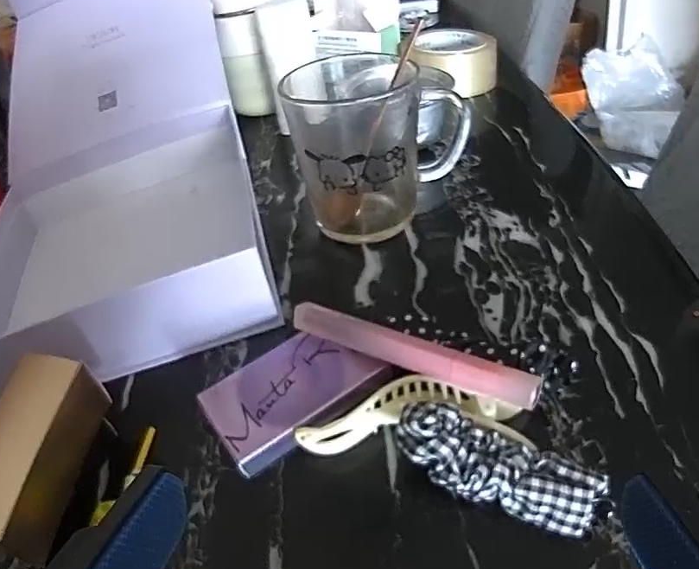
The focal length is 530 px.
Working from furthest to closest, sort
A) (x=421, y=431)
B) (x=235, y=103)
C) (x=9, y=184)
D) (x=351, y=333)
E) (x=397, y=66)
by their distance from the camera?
(x=235, y=103) → (x=9, y=184) → (x=397, y=66) → (x=351, y=333) → (x=421, y=431)

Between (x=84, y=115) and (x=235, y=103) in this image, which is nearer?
(x=84, y=115)

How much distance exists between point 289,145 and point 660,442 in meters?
0.398

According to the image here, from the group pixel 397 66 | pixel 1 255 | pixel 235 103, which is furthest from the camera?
pixel 235 103

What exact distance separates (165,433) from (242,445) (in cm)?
5.9

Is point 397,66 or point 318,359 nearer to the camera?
point 318,359

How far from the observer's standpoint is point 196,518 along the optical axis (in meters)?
0.230

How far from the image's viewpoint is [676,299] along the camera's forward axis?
0.921 ft

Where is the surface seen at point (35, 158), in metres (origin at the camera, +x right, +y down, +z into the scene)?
(-0.291, -0.118, 0.421)

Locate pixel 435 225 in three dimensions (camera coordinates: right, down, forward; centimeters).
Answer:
(5.9, -4.1, 36.5)

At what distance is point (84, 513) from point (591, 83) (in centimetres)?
196.4

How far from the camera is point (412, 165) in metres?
0.330

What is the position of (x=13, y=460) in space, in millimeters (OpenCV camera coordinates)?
(-158, 77, 201)

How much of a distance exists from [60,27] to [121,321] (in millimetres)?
389

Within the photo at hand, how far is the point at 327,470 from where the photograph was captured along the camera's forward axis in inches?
9.47

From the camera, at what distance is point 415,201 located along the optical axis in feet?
1.163

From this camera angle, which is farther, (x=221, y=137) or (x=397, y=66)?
(x=221, y=137)

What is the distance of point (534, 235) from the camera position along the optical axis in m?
0.342

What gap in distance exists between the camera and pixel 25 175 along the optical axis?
417 mm

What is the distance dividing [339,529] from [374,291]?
15.0 cm

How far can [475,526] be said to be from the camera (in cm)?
20.8

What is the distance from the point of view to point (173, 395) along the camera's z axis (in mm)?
289

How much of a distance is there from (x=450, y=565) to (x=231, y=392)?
5.37 inches
